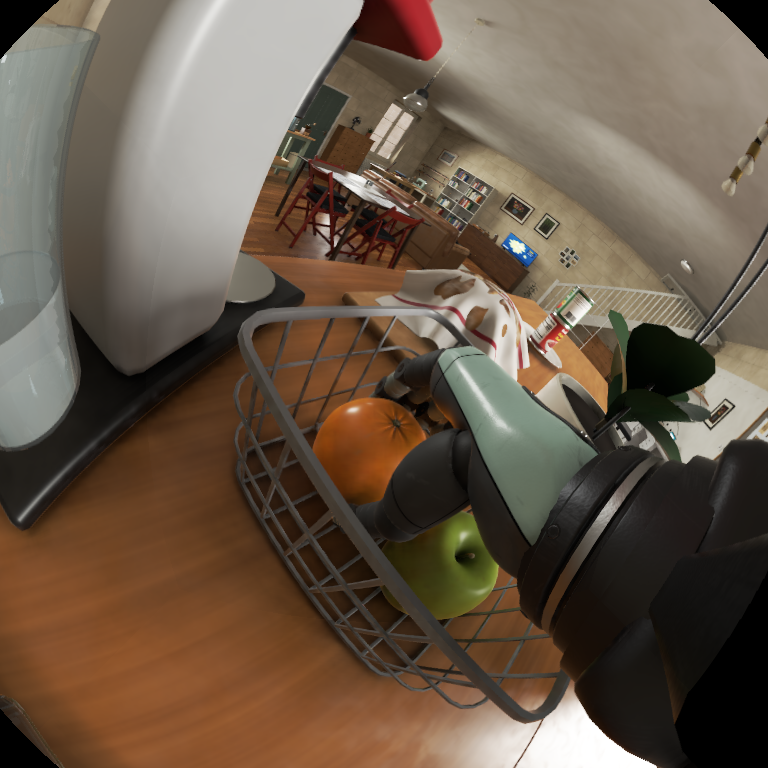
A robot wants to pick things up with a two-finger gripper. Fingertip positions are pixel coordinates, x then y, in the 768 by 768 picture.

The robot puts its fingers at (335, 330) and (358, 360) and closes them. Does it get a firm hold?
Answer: Yes

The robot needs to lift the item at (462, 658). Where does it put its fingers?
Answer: [[243, 534], [342, 486]]

